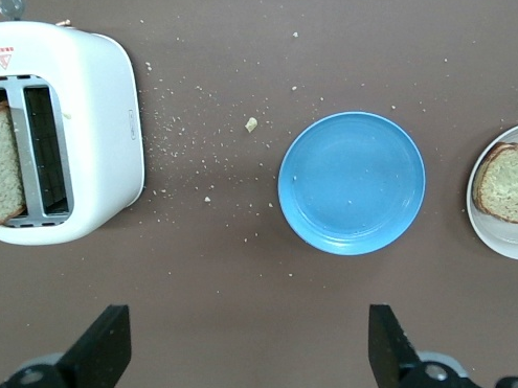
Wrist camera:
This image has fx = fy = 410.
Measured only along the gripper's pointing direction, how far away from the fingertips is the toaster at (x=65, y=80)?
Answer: 22.5 centimetres
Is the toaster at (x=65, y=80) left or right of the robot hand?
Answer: left
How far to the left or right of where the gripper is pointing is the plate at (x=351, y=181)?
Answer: right by 11.2 centimetres
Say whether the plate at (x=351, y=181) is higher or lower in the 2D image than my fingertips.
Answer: higher
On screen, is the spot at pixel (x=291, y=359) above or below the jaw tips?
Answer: below
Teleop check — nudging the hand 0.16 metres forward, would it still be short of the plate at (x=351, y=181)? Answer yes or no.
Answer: yes
